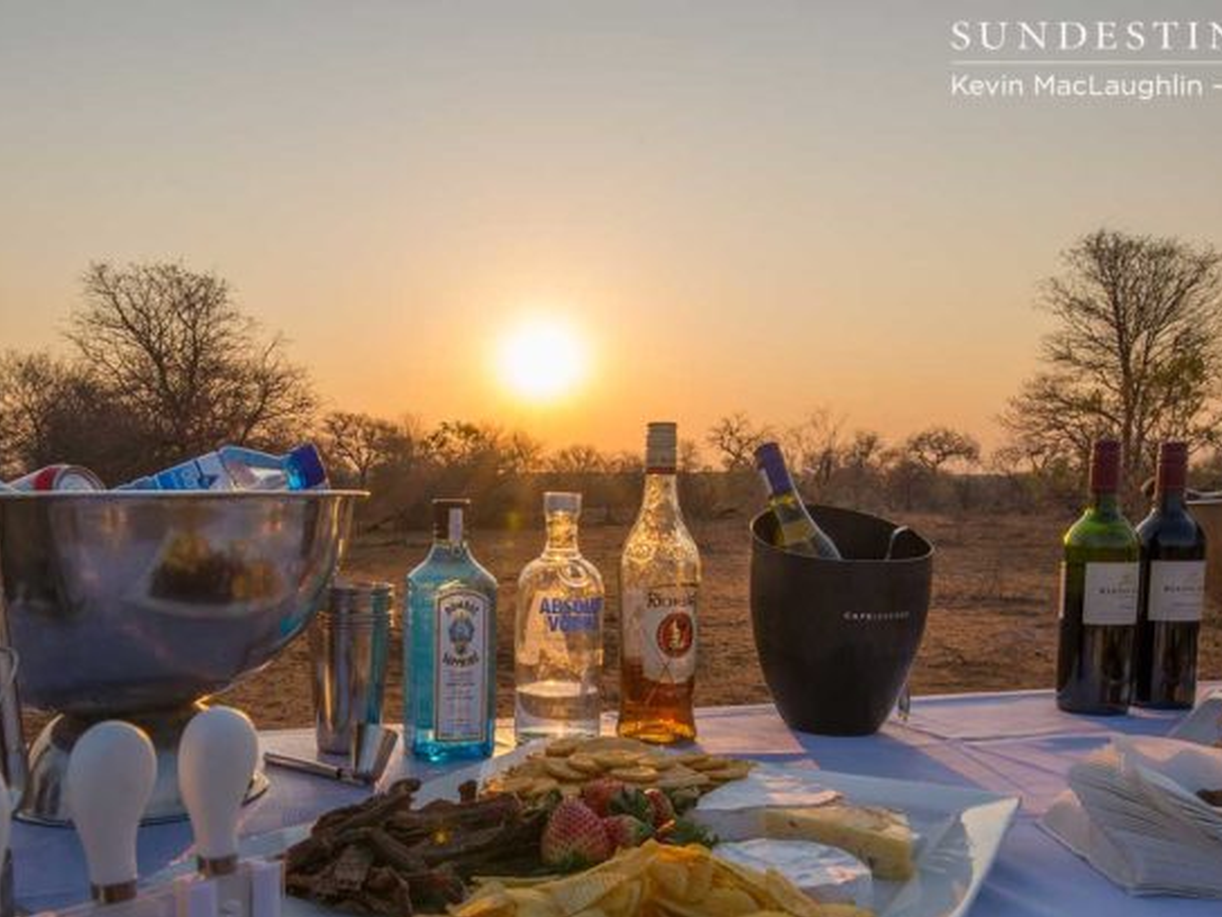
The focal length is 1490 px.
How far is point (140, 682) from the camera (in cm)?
108.0
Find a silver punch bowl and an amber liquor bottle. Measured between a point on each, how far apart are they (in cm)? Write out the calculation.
Silver punch bowl: at (156, 607), depth ≈ 103.4 cm
Amber liquor bottle: at (659, 605), depth ≈ 133.8 cm
Difference in the image plane ≈ 38.3 cm
Depth difference = 133.8 − 103.4 = 30.4 cm
Total distance = √(difference in the image plane² + depth difference²) = √(38.3² + 30.4²) = 48.9 cm
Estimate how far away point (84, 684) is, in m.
1.068
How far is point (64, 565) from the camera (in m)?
1.007
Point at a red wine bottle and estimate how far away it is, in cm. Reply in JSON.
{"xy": [1099, 598], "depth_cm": 154.6}
